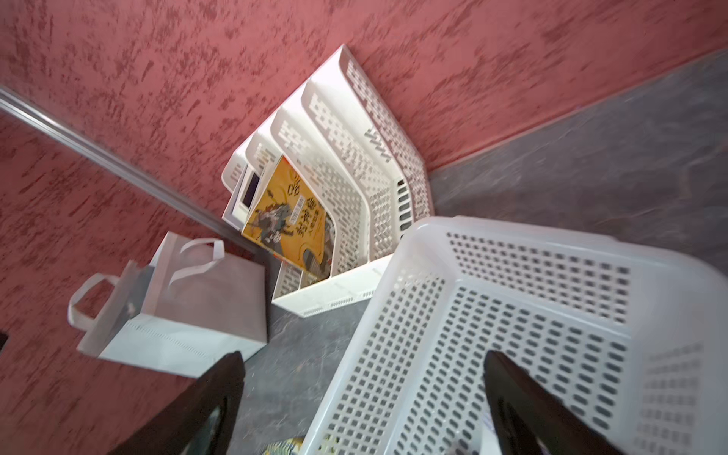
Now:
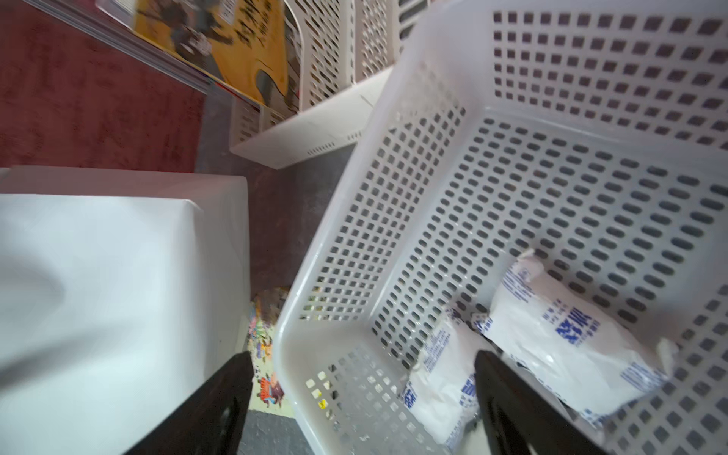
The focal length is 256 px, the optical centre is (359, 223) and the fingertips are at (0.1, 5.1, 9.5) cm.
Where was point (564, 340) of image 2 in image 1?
out of view
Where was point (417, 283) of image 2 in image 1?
[421, 429]
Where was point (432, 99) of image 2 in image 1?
[418, 275]
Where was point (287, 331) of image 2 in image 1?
out of view
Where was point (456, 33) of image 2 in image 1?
[429, 240]
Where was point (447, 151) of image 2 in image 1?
[435, 309]
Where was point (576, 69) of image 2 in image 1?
[509, 266]
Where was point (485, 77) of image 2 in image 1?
[453, 262]
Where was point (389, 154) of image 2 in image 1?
[391, 311]
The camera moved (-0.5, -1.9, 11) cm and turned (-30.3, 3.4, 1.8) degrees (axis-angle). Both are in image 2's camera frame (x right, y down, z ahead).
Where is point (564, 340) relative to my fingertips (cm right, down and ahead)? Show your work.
Same point in image 1: out of view, so can't triangulate
Depth by eye ≈ 17.7 cm
Right of the camera ≈ 14.3 cm
Down from the camera ≈ 7.6 cm
Offset = (right, down, depth) − fingertips = (14.3, 7.6, 17.7) − (0.1, 5.1, 9.5) = (14.2, 2.5, 8.2) cm
Is that point where the fingertips would close? no
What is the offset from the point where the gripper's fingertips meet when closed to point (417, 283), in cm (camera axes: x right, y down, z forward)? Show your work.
Same point in image 1: (421, 429)
Lens distortion: small, but non-square pixels can throw off triangulation
Depth by eye ≈ 28.9 cm
Right of the camera ≈ 6.6 cm
Down from the camera ≈ 6.3 cm
Offset = (right, down, depth) − fingertips = (6.6, 6.3, 28.9) − (0.1, 5.1, 9.5) = (6.5, 1.2, 19.4) cm
Is that point where the fingertips would close? no
